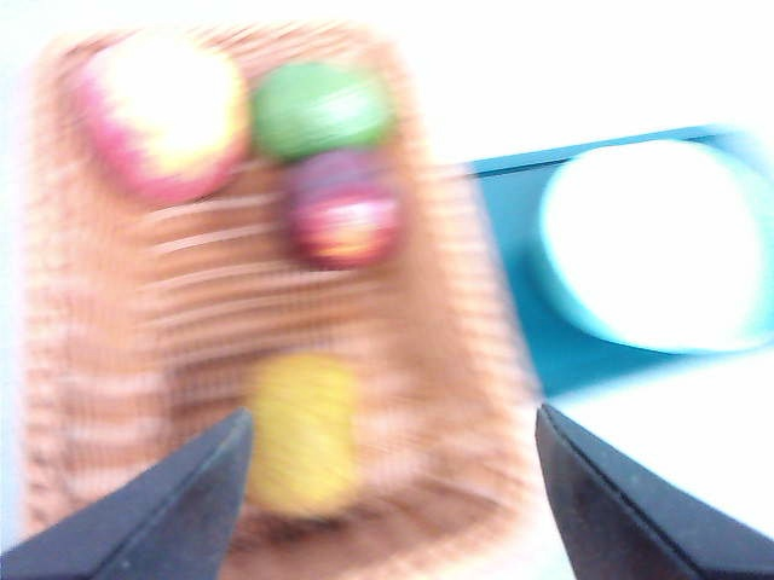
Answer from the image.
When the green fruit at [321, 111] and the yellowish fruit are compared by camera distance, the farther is the green fruit.
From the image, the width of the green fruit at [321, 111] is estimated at 2 in.
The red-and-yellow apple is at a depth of 10 in.
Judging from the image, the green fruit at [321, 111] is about 3 in long.
